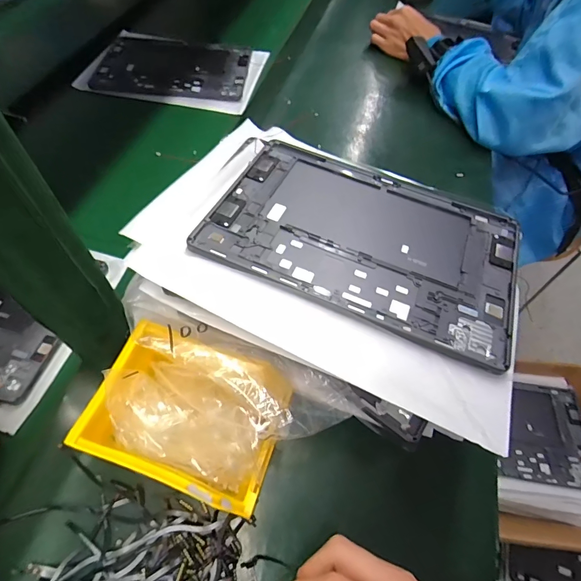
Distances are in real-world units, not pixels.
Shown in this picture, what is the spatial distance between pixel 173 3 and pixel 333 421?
0.91 metres

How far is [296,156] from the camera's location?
38.5 centimetres

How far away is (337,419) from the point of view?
294 mm

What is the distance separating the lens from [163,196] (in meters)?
0.35

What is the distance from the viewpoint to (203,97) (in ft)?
2.03

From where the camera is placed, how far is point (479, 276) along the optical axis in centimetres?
31.8

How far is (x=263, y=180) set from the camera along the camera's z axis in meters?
0.36

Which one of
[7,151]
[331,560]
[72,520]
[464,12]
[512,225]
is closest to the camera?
[7,151]

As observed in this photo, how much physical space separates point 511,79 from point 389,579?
61.8 cm

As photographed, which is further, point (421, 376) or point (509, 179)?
point (509, 179)

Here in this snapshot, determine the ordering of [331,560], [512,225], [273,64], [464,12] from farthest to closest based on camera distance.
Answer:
1. [464,12]
2. [273,64]
3. [512,225]
4. [331,560]

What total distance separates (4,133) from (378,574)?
32.2cm

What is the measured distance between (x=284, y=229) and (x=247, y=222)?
3.3 cm

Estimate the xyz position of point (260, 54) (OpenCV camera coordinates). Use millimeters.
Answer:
(-56, -435, 694)

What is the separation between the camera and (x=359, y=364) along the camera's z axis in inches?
10.34

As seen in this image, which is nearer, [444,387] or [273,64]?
[444,387]

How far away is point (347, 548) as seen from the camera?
0.851 ft

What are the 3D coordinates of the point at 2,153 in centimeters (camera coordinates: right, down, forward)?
(-13.8, -6.6, 18.0)

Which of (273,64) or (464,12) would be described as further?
(464,12)

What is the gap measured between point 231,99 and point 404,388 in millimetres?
548

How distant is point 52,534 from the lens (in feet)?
0.98

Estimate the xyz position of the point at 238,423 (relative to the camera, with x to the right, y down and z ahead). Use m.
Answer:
(-0.043, 0.109, 0.315)

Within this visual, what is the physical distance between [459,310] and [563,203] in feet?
1.97
